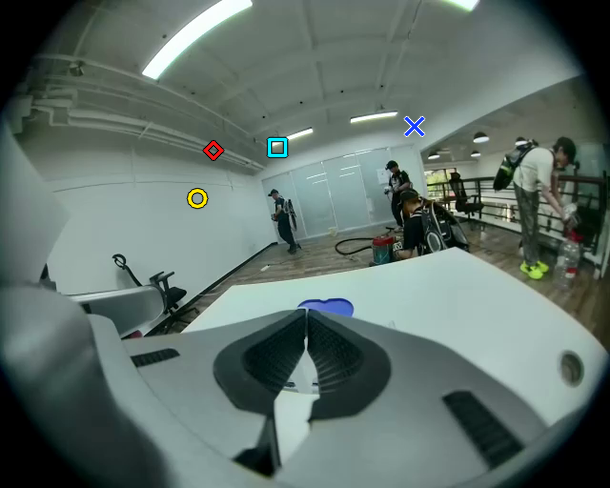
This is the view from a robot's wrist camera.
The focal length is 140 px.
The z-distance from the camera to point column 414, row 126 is 3.1 m.
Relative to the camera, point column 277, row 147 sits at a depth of 4.3 m.
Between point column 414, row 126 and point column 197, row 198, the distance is 6.3 m.
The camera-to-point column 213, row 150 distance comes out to 2.4 m.
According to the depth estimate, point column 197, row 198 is 2.5 m from the camera.
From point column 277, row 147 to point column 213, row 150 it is 2.5 m.
